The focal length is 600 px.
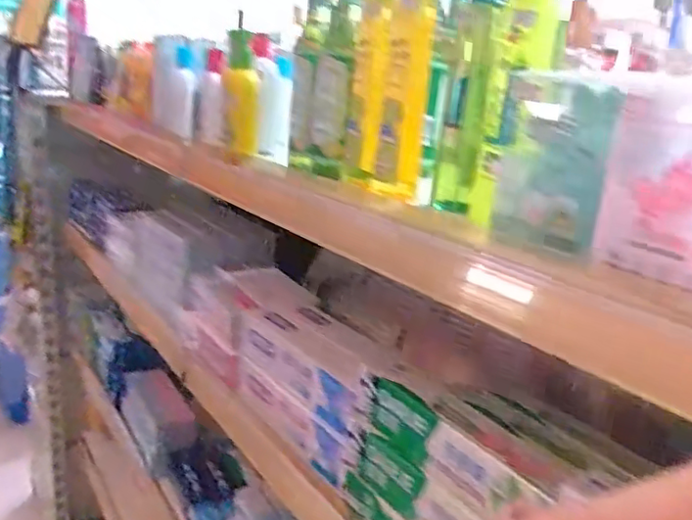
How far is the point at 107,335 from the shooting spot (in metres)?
1.436

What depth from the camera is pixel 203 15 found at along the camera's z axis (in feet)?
5.812

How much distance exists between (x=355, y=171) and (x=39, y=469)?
86.03 inches

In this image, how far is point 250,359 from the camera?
76.0 cm

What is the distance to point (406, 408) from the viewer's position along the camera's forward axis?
1.696 feet

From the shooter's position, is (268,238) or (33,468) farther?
(33,468)

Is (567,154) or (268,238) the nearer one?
(567,154)

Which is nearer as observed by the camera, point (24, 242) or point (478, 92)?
point (478, 92)

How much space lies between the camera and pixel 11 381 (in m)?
2.281

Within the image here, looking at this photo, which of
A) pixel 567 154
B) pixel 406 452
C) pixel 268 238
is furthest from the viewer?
pixel 268 238

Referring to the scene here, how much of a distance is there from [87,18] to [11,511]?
72.14 inches

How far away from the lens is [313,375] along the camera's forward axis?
0.648 m

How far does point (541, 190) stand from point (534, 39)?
0.124 m

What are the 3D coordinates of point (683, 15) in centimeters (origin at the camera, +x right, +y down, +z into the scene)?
(46.7, -33.9, 83.3)

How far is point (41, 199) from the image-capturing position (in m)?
1.500

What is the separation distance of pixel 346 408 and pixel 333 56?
1.142ft

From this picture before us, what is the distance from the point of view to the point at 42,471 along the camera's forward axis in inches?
89.36

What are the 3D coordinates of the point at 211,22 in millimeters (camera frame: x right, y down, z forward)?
(-399, -708, 1803)

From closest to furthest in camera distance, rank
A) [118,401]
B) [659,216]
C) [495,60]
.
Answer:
1. [659,216]
2. [495,60]
3. [118,401]

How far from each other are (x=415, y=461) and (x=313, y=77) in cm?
38.3

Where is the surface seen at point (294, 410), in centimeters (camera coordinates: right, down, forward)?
(-5.8, 16.9, 67.6)

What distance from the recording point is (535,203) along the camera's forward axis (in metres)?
0.386

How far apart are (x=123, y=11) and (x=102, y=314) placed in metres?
0.740
